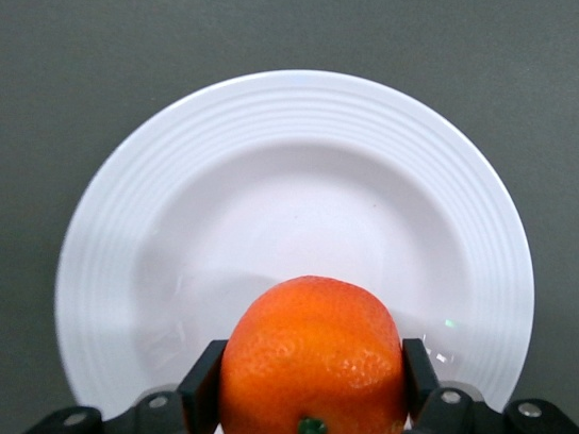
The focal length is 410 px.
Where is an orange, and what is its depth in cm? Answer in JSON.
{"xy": [313, 374], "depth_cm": 12.0}
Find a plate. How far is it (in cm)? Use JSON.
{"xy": [273, 177], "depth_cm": 20.3}
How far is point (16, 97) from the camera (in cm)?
20.2
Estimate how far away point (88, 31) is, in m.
0.201
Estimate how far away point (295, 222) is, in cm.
21.4
